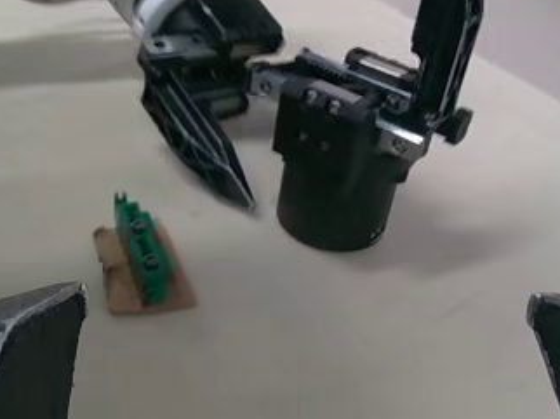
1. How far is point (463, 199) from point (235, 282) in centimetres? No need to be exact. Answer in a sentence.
The distance from point (463, 199) to point (235, 282) is 13 centimetres.
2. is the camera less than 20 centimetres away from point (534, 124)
no
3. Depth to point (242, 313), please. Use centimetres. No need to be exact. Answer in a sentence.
The camera depth at point (242, 313) is 24 centimetres.
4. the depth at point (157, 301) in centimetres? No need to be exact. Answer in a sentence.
Relative to the camera, point (157, 301) sits at a depth of 24 centimetres.
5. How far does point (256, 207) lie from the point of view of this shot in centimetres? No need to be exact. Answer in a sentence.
Point (256, 207) has a depth from the camera of 29 centimetres.
